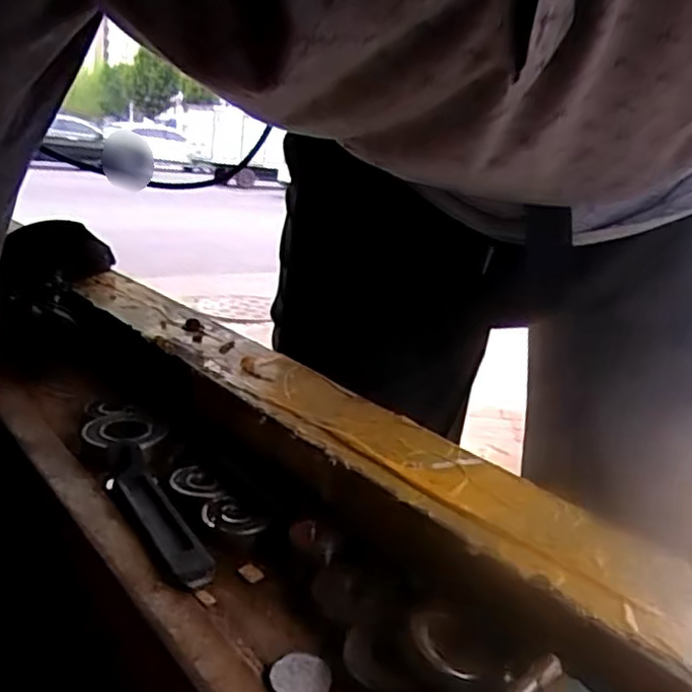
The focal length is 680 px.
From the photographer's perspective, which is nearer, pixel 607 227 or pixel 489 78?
pixel 489 78

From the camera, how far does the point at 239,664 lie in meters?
0.21

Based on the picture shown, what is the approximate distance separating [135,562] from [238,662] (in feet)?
0.21

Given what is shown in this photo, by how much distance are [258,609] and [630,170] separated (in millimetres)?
268

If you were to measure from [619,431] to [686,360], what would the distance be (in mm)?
64

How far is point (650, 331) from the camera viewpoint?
1.520ft

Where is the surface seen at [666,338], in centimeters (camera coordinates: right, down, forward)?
(21.5, -0.5, 45.7)

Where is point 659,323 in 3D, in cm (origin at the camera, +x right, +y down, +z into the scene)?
(21.2, -1.5, 46.1)

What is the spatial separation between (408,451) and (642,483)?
0.792ft

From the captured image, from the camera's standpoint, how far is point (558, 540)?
0.733 ft

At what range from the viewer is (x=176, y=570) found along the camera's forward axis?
9.76 inches

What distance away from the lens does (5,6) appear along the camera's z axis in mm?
207

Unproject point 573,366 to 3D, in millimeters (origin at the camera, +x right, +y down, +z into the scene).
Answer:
(165, 15, 493)

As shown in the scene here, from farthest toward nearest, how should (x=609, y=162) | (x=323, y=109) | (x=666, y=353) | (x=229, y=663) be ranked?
1. (x=666, y=353)
2. (x=609, y=162)
3. (x=323, y=109)
4. (x=229, y=663)

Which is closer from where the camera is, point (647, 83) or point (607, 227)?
point (647, 83)

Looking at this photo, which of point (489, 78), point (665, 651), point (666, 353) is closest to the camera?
point (665, 651)

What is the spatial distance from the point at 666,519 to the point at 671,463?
3.5 cm

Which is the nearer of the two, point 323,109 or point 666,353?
point 323,109

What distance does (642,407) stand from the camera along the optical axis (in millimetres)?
460

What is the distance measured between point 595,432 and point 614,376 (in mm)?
41

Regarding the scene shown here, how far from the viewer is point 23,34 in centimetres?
21.9

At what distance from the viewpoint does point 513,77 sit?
0.750ft

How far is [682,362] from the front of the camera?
44.8 centimetres
